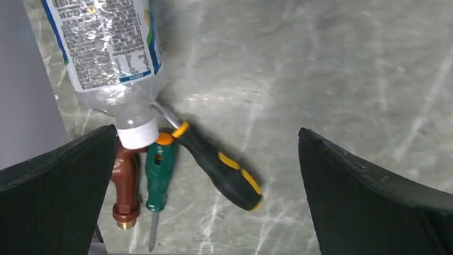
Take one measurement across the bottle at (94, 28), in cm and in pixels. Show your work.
True span ≈ 6.2 cm
Edge pixels: (58, 41), (150, 10)
Span in the image = √((150 − 58)² + (41 − 10)²) = 97 px
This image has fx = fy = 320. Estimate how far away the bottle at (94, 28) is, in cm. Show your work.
Depth = focal length × true span / span in the image = 320 × 6.2 / 97 = 20.5 cm
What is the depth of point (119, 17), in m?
0.20
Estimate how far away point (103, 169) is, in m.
0.13
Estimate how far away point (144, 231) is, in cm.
34.4
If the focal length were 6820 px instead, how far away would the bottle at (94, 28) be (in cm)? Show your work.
Depth = focal length × true span / span in the image = 6820 × 6.2 / 97 = 435.9 cm
